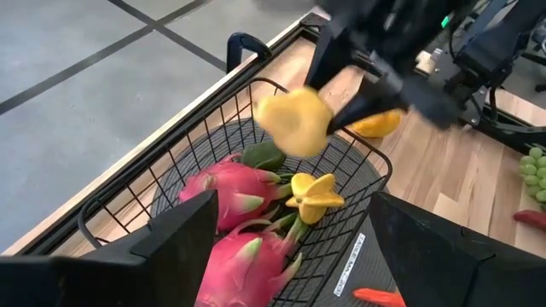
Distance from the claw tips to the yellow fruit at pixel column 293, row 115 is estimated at 16.6 cm.
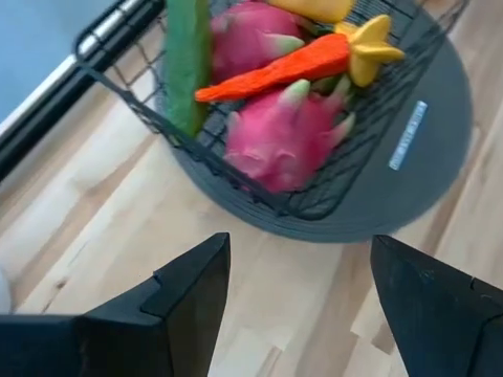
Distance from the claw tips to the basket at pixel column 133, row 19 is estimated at 39.6 cm.
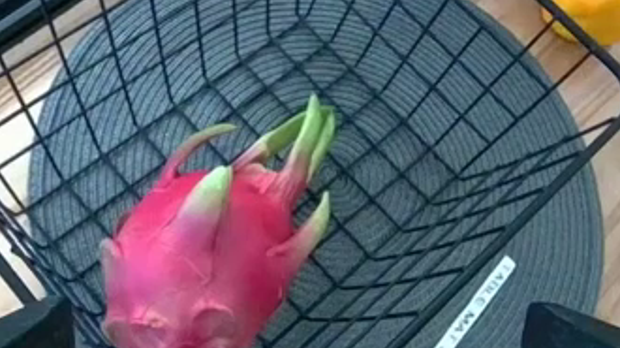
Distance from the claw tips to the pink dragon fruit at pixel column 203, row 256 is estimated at 16.7 cm.
